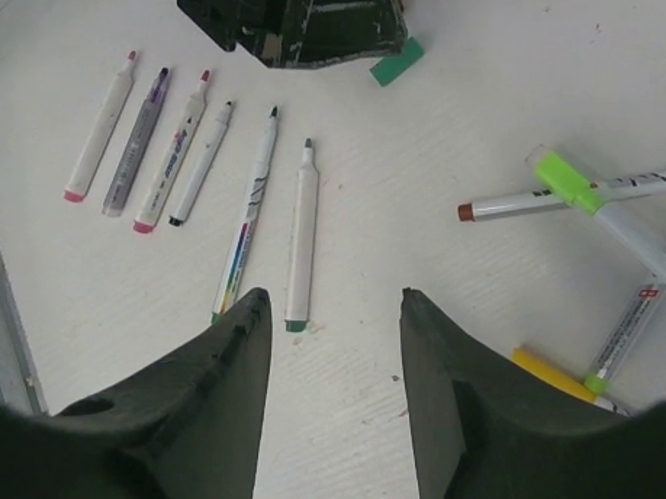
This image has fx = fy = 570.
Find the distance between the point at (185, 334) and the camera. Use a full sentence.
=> Seen from the camera, the point at (185, 334) lies at a depth of 13.9 in.
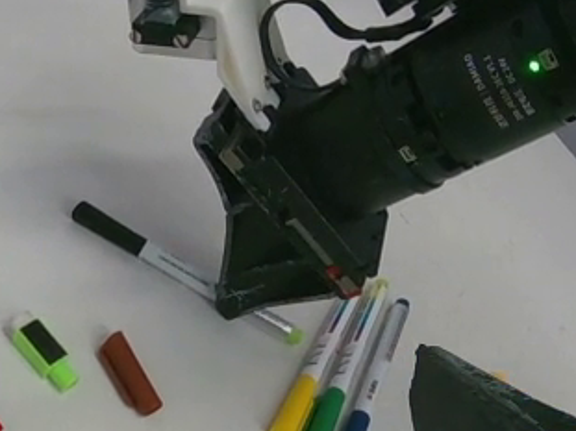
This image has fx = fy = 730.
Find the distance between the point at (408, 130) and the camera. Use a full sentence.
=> Seen from the camera, the point at (408, 130) lies at a depth of 11.2 in.
